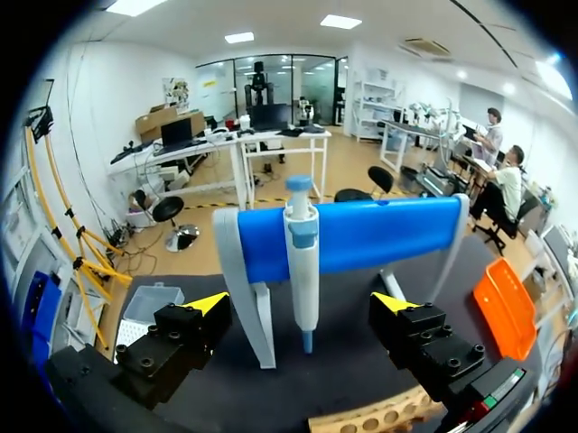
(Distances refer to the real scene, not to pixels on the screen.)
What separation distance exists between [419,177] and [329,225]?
288.0cm

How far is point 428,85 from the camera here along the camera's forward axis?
3.166 m

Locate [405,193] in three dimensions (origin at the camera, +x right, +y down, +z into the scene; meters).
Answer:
(1.412, -0.426, 2.223)

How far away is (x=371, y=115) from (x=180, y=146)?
3.953 metres

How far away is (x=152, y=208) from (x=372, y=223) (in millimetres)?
2201

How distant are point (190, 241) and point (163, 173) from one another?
1362mm

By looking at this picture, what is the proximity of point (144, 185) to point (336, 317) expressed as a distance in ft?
9.309

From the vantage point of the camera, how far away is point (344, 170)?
2672 millimetres

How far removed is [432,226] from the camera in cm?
18.3

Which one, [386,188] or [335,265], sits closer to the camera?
[335,265]

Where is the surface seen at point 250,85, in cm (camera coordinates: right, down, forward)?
(-70.5, -207.1, 220.0)

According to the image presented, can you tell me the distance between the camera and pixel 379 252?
183mm

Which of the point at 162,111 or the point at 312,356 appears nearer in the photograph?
the point at 312,356

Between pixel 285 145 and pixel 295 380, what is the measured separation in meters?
3.680

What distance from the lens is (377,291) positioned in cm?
38.3

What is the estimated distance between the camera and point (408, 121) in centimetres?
387.0

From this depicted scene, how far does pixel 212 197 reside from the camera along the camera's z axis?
2.136m

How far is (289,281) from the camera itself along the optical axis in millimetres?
408

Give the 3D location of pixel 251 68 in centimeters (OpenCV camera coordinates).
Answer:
(-128.8, -432.6, 380.7)

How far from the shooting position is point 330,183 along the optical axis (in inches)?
92.88

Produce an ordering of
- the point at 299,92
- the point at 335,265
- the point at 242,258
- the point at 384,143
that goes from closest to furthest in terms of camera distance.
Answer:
the point at 242,258, the point at 335,265, the point at 384,143, the point at 299,92

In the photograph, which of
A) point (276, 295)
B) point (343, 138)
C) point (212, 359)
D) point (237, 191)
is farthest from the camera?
point (343, 138)
